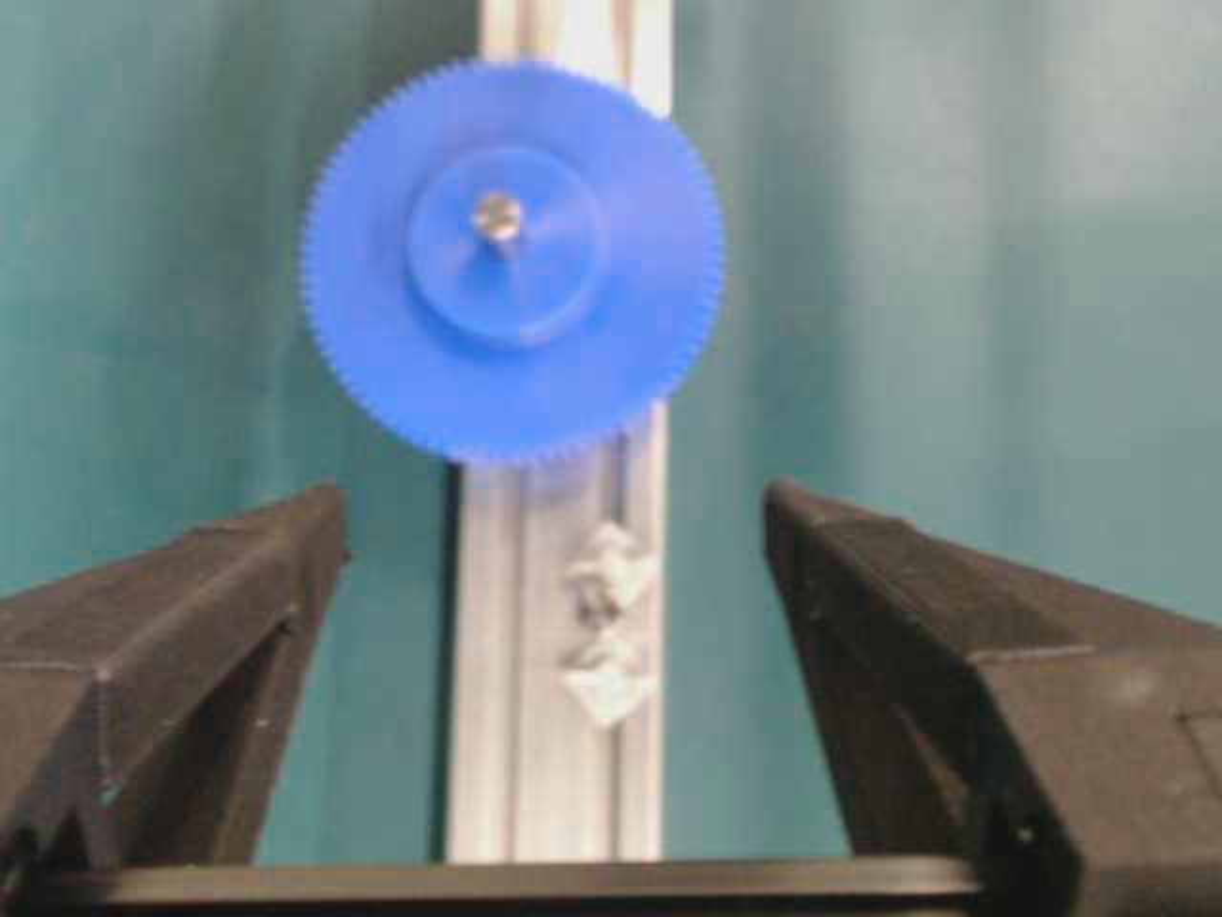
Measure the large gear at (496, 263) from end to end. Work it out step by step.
Real size ≈ 12.2 cm
Opposite edges: (302, 263), (720, 263)
Size in pixels = 720 − 302 = 418 px
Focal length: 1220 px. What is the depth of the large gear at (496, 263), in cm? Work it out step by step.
Depth = focal length × real size / size in pixels = 1220 × 12.2 / 418 = 35.6 cm
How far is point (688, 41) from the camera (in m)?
0.42
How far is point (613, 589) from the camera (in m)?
0.35
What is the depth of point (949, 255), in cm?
39.8
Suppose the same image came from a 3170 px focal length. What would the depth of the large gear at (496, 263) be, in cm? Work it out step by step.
Depth = focal length × real size / size in pixels = 3170 × 12.2 / 418 = 92.5 cm
